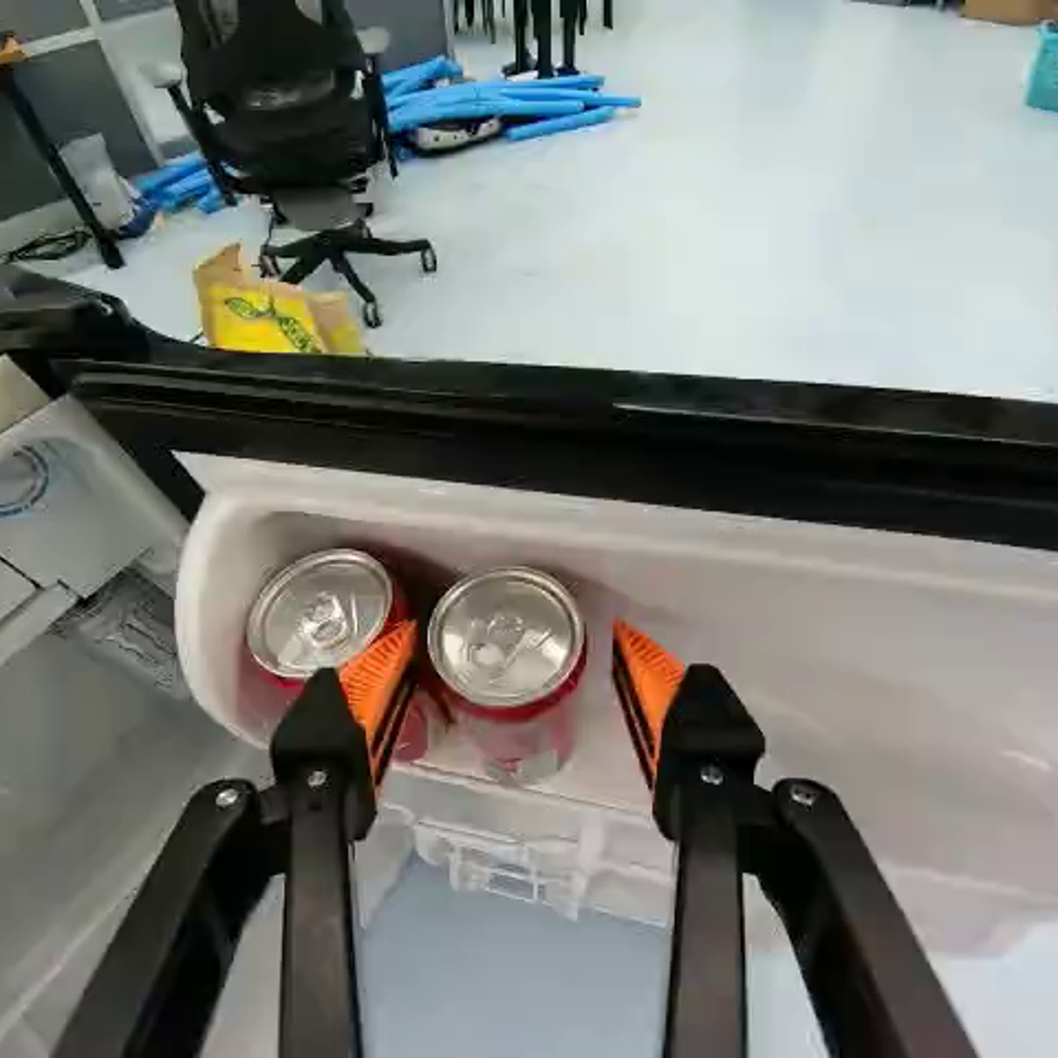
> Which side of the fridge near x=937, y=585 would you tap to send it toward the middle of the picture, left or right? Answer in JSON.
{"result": "right"}
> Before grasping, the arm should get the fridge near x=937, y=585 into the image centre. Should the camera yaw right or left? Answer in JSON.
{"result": "right"}
